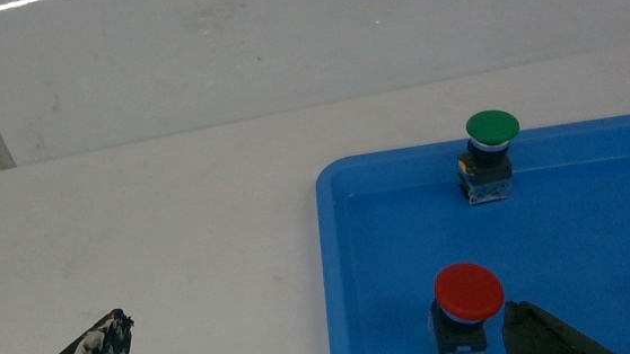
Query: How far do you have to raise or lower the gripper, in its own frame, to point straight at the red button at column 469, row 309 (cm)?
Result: down: 10.0 cm
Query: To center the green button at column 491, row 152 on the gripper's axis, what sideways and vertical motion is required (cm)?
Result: right: 15.6 cm and down: 6.3 cm
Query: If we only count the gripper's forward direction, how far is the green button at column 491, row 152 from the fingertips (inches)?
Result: 9.9 in
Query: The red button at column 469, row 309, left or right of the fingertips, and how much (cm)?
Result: right: 9.6 cm
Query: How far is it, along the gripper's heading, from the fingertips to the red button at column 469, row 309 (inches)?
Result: 4.6 in
